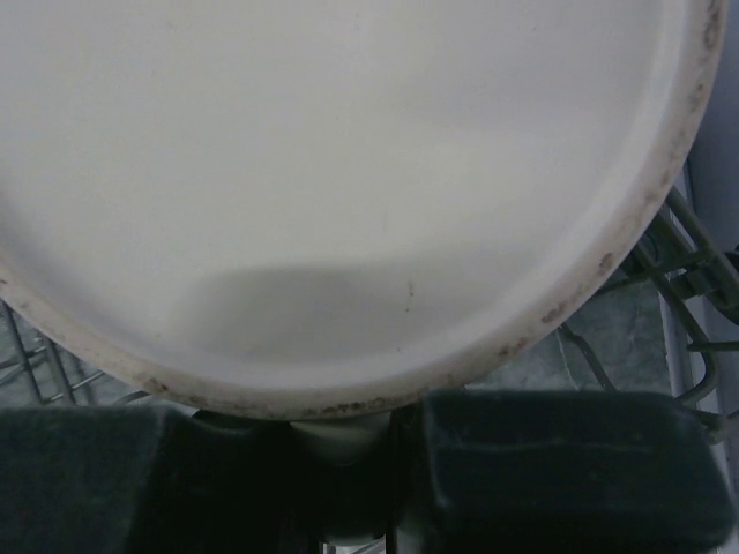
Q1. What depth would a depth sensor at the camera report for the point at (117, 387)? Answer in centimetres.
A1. 24.2 cm

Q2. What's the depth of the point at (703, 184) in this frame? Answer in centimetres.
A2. 24.7 cm

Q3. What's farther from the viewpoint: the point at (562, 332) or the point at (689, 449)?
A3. the point at (562, 332)

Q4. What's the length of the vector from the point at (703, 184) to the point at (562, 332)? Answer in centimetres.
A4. 12.1 cm

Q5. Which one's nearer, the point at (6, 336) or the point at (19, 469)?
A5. the point at (19, 469)

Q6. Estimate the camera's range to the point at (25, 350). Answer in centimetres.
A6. 25.1 cm

